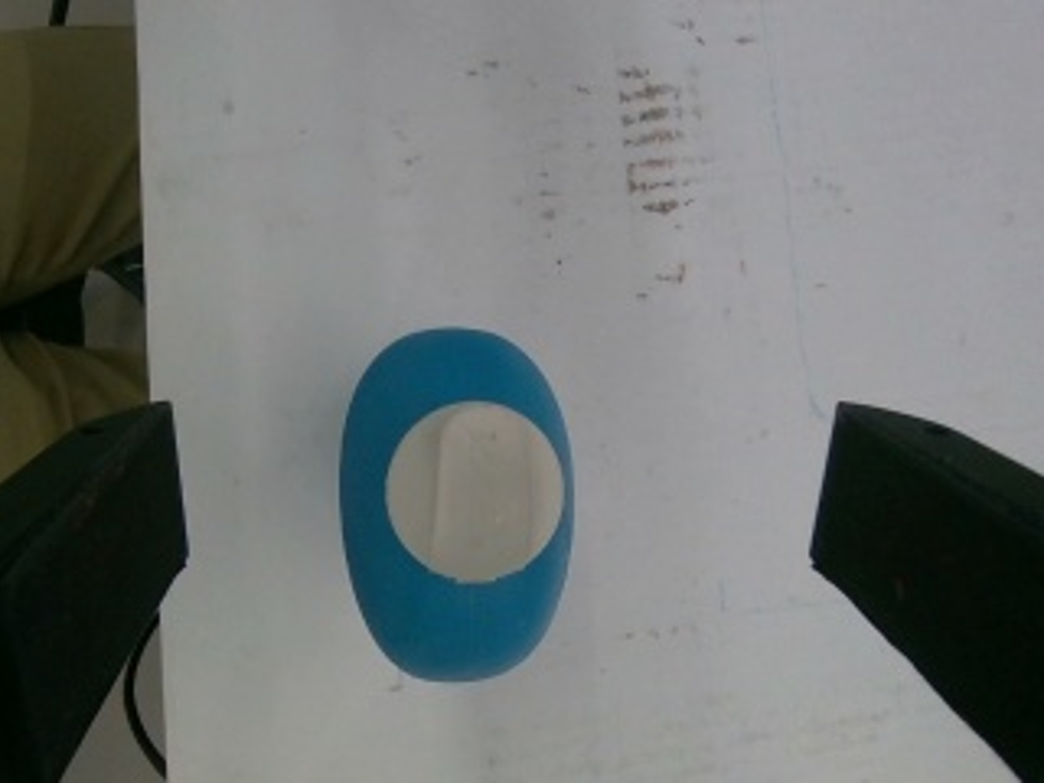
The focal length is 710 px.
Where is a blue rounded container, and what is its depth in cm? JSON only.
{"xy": [458, 628], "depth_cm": 15.1}
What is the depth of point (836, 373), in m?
0.34
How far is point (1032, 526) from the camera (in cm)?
6.5
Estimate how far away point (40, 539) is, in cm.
6.5
